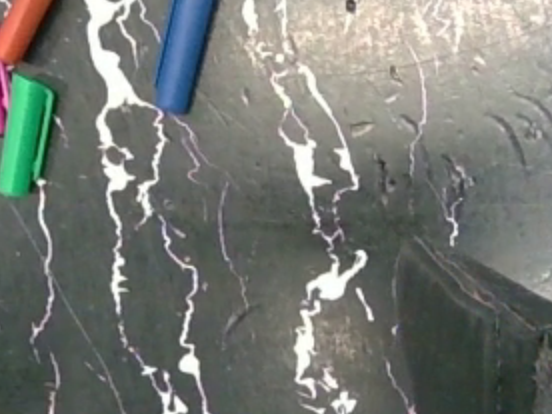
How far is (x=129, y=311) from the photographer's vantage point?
273 mm

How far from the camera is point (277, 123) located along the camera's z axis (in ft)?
0.842

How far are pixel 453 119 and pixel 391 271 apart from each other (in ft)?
0.169

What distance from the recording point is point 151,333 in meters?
0.272

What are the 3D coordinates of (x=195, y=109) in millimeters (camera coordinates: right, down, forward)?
(-27, -33, 260)

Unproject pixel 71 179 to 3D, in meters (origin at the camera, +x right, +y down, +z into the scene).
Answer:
(-0.072, -0.010, 0.270)

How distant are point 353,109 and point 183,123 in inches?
2.22

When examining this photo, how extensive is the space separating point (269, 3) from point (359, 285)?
95 millimetres

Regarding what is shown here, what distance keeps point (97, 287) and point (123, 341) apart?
2.1 centimetres

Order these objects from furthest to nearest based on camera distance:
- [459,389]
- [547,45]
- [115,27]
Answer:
[115,27]
[547,45]
[459,389]

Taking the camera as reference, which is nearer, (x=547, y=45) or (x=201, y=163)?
(x=547, y=45)

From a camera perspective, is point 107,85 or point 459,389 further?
point 107,85

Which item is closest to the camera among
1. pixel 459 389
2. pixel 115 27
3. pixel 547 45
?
pixel 459 389

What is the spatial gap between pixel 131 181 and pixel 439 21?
0.113 metres

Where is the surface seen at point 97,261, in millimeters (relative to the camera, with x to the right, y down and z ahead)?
(-63, 19, 272)

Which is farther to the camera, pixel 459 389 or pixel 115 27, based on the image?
pixel 115 27

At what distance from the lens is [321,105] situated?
0.254 meters

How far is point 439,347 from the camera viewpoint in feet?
0.419

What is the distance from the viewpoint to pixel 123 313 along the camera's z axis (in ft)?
0.896

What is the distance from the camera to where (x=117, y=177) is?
268 millimetres

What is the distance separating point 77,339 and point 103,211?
4.7cm

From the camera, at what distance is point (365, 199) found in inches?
10.05

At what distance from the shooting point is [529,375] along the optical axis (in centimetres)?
9.6
